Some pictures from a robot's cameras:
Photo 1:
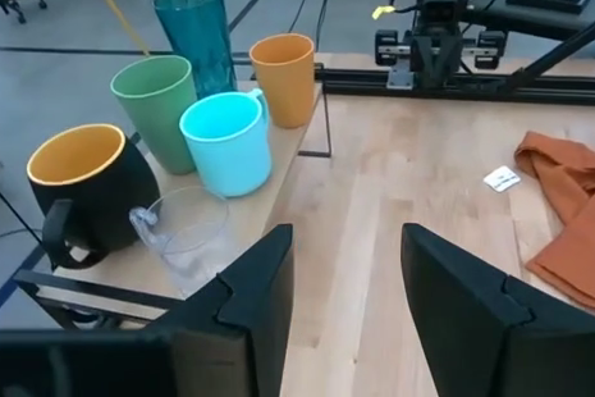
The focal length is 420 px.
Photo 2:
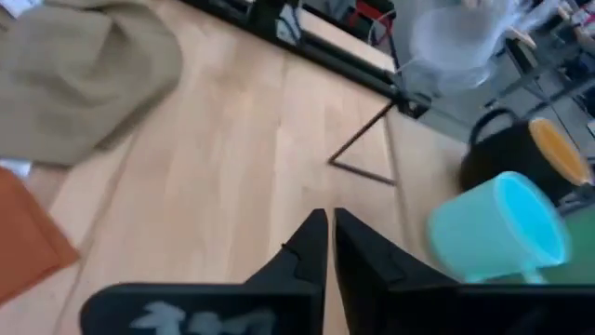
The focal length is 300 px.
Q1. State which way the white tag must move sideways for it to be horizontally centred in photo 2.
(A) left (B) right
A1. B

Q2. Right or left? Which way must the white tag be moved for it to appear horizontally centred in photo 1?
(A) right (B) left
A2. B

